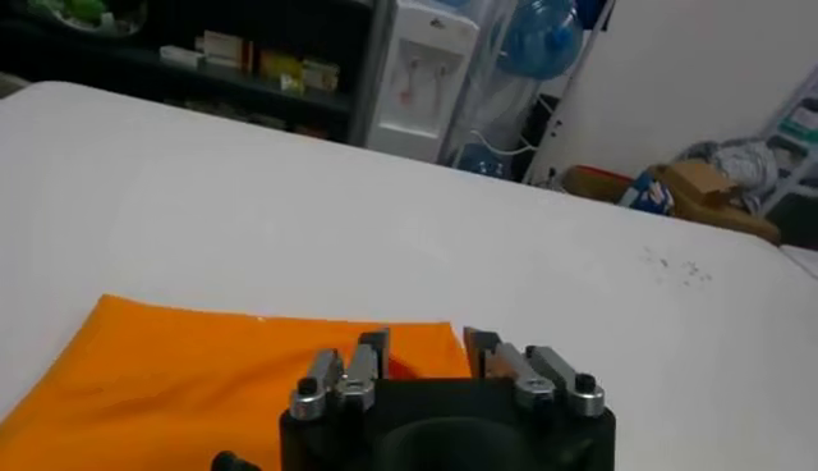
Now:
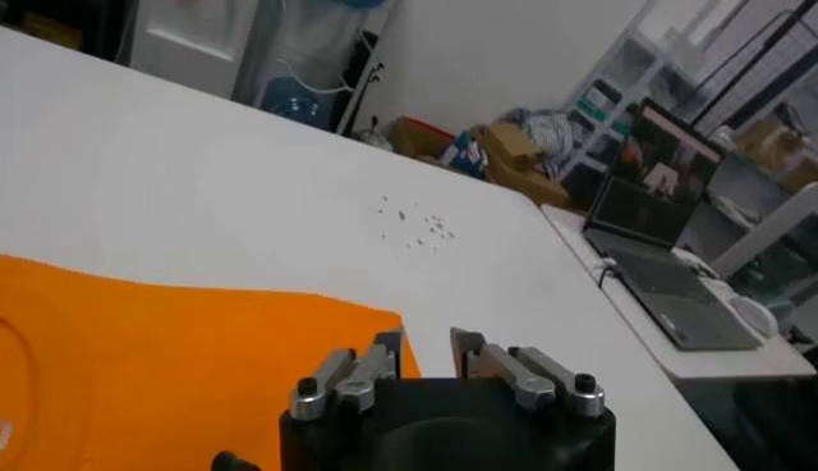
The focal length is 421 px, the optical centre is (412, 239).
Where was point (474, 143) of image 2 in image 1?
[656, 184]
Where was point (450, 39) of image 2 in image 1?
[623, 87]
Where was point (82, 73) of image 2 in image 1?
[443, 179]
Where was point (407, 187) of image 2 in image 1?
[657, 238]
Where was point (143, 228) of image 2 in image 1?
[524, 277]
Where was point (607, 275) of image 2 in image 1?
out of view
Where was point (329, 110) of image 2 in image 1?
[509, 168]
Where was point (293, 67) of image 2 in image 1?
[482, 135]
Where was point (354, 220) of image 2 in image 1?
[634, 268]
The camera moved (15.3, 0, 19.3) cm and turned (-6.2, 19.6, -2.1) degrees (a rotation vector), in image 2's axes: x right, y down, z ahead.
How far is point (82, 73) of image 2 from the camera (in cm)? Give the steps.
Match in image 1: (443, 179)
Lens distortion: small
Without the rotation = (443, 179) rotated by (6.2, -19.6, 2.1) degrees = (298, 127)
Shift in x = 298 - 82 = 216 px
Pixels from centre = 298 - 412 = -114 px
Depth = (focal length · move right - pixels from centre · move ahead) / shift = (421 · 15.3 - (-114) · 19.3) / 216 = (6441.3 - (-2200.2)) / 216 = 8641.5 / 216 = 40.0 cm
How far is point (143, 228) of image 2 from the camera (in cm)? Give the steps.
Match in image 1: (524, 277)
Lens distortion: small
Without the rotation = (524, 277) rotated by (6.2, -19.6, 2.1) degrees = (377, 232)
Shift in x = 377 - 143 = 234 px
Pixels from centre = 377 - 412 = -35 px
Depth = (focal length · move right - pixels from centre · move ahead) / shift = (421 · 15.3 - (-35) · 19.3) / 234 = (6441.3 - (-675.5)) / 234 = 7116.8 / 234 = 30.4 cm
